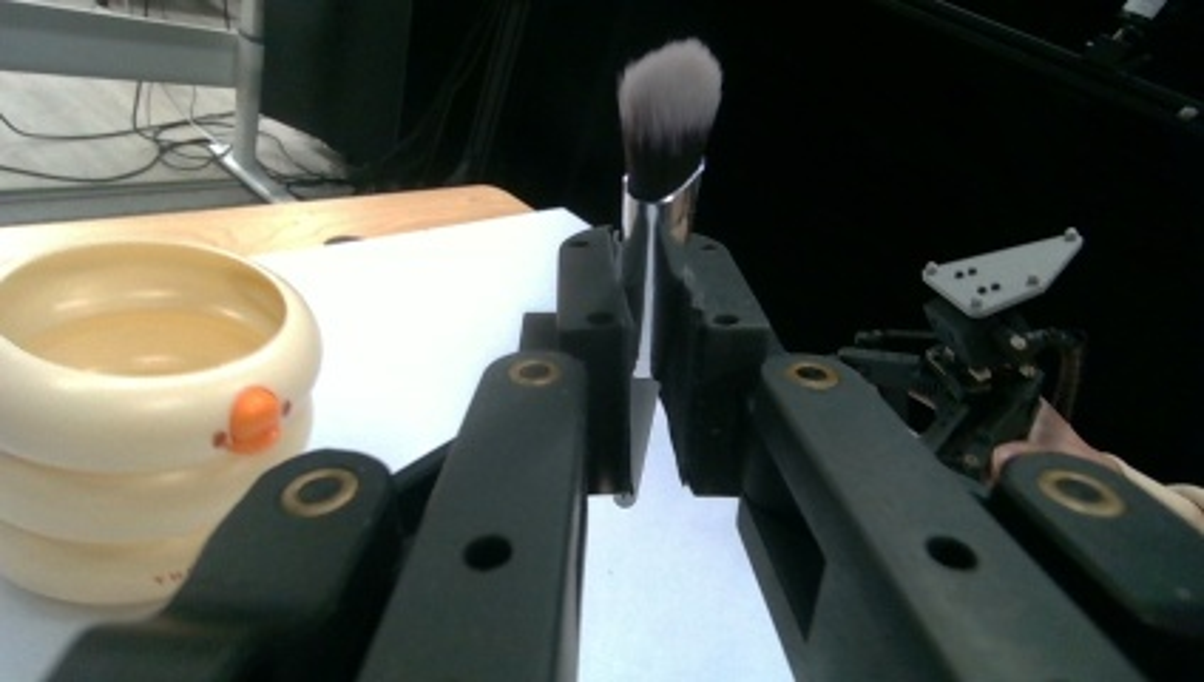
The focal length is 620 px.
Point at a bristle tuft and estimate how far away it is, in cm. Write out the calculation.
Location: (671, 83)
Edge pixels: (623, 120), (711, 120)
Size in the image = 711 - 623 = 88 px
True size: about 1.2 cm
Depth = focal length * true size / size in the image = 620 * 1.2 / 88 = 8.5 cm
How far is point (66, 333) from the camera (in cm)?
21.6
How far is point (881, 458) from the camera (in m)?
0.063
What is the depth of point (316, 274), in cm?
41.4
